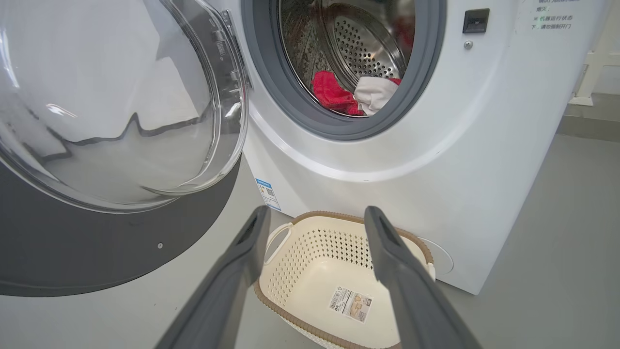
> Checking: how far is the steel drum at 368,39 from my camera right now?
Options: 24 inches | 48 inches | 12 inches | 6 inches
24 inches
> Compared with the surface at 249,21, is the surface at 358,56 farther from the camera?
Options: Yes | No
Yes
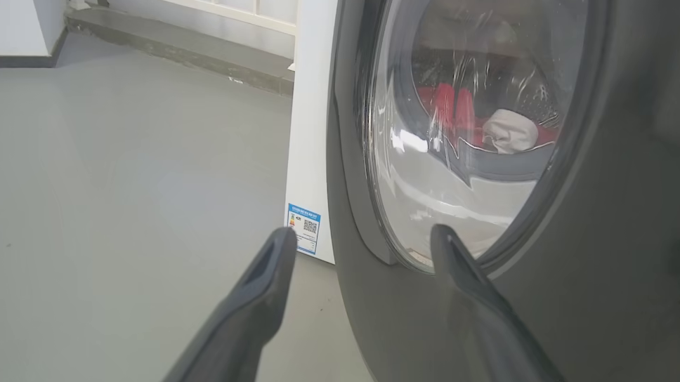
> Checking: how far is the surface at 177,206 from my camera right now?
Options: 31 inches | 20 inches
31 inches
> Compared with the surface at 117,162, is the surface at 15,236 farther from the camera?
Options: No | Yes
No
